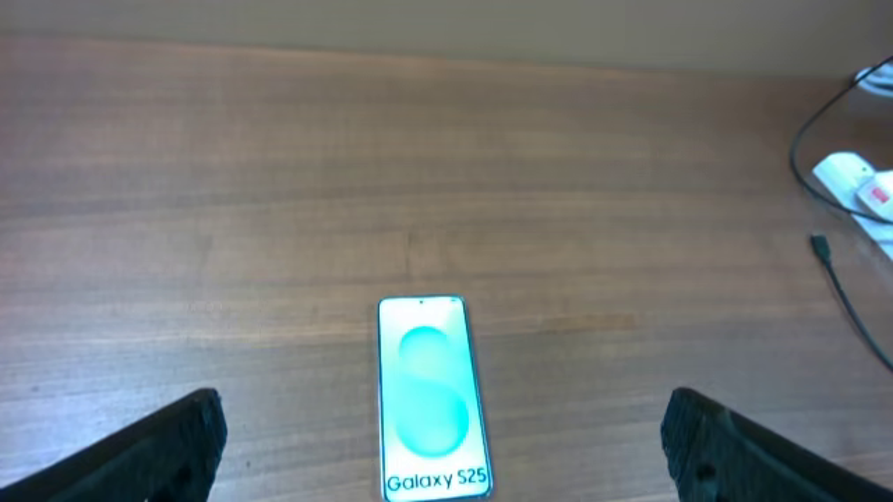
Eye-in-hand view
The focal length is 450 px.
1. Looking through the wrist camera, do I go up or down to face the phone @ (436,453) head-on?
down
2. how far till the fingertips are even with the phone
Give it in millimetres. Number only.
137
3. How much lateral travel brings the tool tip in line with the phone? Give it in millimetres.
left 8
